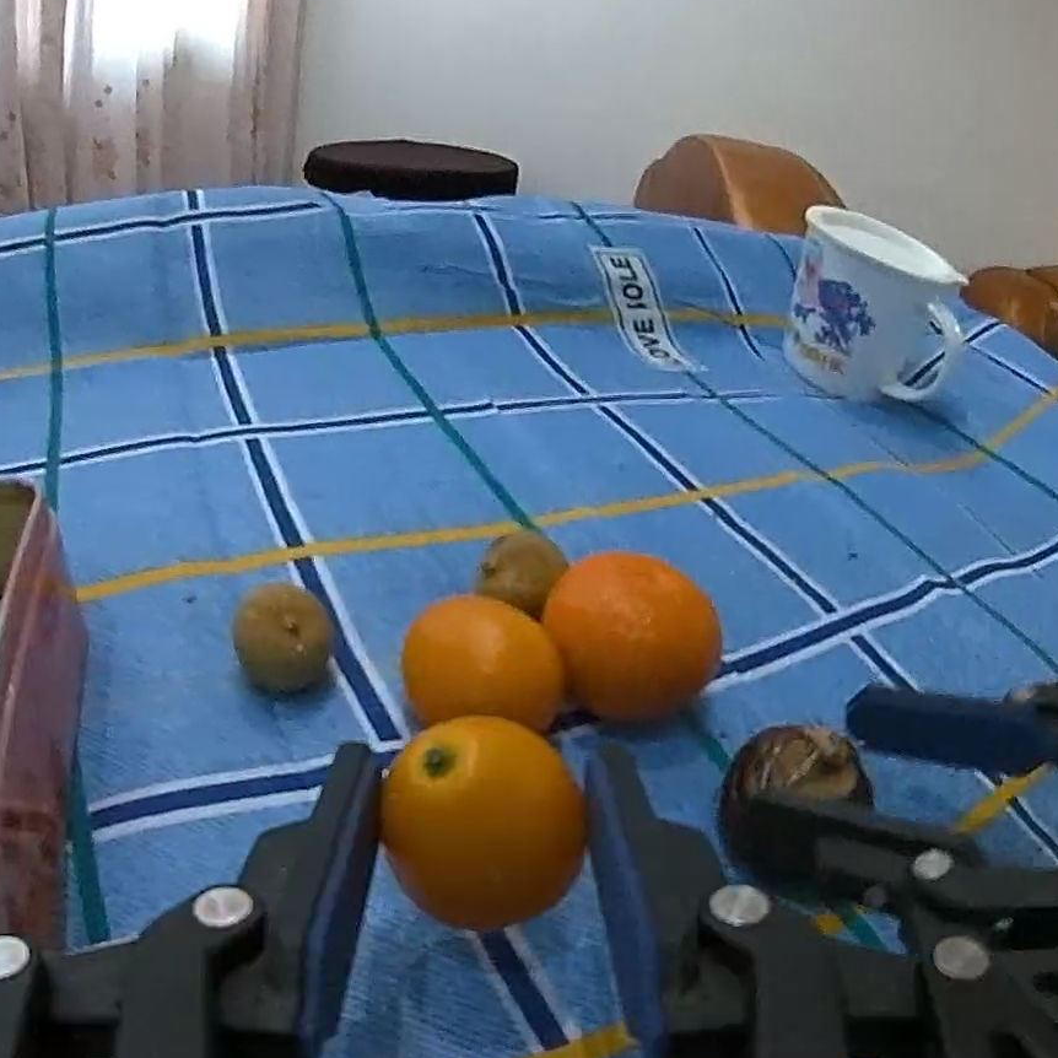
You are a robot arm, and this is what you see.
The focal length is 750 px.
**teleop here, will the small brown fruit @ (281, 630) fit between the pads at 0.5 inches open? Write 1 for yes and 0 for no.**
0

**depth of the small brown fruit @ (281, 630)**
6.9 inches.

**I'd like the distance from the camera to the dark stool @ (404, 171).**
68.9 inches.

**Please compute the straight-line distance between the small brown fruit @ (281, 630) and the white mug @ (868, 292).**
14.0 inches.

